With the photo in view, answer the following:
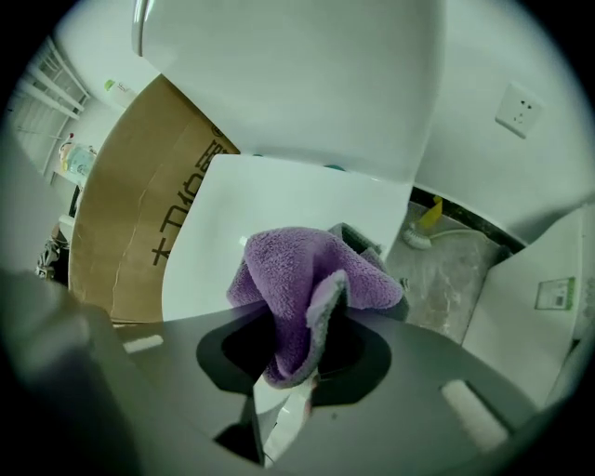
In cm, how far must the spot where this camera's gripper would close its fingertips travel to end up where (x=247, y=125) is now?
25.4

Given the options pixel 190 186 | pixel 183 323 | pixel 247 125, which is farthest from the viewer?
pixel 190 186

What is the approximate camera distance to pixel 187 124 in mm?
205

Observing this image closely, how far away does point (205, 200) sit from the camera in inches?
9.96

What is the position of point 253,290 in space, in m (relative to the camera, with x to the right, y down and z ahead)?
(-0.034, 0.044, 0.102)

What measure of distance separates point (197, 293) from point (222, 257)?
0.100m

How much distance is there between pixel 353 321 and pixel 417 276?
52.5 cm

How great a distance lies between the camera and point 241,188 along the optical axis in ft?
0.690

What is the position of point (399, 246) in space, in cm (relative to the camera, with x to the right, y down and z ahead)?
(37.4, 4.9, 44.7)

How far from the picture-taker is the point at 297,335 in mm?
82

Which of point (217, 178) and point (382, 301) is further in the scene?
point (217, 178)

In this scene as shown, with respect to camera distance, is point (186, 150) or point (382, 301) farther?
point (186, 150)

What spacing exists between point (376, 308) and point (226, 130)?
0.365 metres

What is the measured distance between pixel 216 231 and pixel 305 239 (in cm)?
20.0

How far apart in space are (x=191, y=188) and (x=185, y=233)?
0.108m

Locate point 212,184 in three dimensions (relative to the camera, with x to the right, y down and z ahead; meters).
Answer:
(-0.169, -0.098, 0.248)

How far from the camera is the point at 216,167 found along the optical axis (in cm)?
24.9

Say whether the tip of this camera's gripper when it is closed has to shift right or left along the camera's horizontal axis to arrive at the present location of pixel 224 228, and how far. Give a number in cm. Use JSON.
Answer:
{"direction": "left", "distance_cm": 11.6}

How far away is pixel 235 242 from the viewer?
215 mm

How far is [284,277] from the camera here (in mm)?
88

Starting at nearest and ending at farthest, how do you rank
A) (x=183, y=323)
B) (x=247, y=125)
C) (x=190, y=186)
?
1. (x=183, y=323)
2. (x=247, y=125)
3. (x=190, y=186)

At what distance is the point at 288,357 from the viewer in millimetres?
80

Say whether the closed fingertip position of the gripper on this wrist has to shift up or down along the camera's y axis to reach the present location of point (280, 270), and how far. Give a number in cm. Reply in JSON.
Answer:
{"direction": "up", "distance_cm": 2.9}

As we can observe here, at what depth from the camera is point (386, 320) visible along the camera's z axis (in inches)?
2.54

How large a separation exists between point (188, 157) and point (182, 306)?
0.322 m

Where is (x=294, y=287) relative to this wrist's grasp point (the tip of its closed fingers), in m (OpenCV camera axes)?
(0.005, -0.018, -0.020)

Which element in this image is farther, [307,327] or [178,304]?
[178,304]
